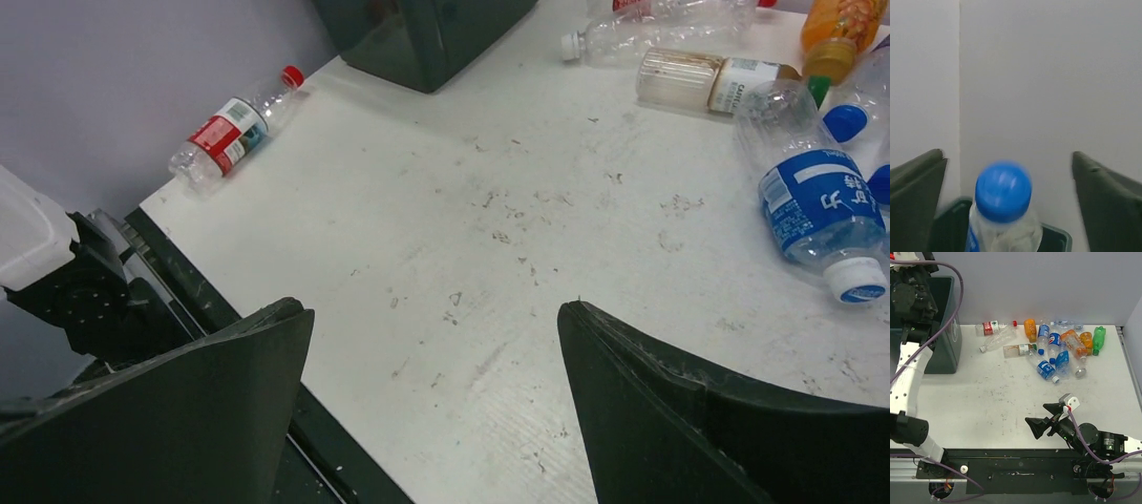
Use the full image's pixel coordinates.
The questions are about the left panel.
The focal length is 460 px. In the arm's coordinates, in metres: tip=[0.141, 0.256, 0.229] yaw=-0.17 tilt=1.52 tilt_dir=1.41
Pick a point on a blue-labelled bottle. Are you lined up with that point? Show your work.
Blue-labelled bottle: pixel (819, 204)
Where the gripper would land if lowered straight down: (511, 464)
Error right in the image ≈ 0.249 m
Error up in the image ≈ 0.152 m
Image right, in the arm's axes = (cos(yaw), sin(yaw)) = (cos(-0.17), sin(-0.17)) = (0.986, -0.169)
Image up, in the arm's axes = (-sin(yaw), cos(yaw)) = (0.169, 0.986)
Move = error right × image right + error up × image up = 0.249 × (0.986, -0.169) + 0.152 × (0.169, 0.986) = (0.271, 0.108) m
Goal = tip + move = (0.141, 0.256) + (0.271, 0.108) = (0.412, 0.364) m
Distance to move = √(0.271² + 0.108²) = 0.292 m
Lined up (within 0.02 m)? 0.292 ≥ 0.02, so no
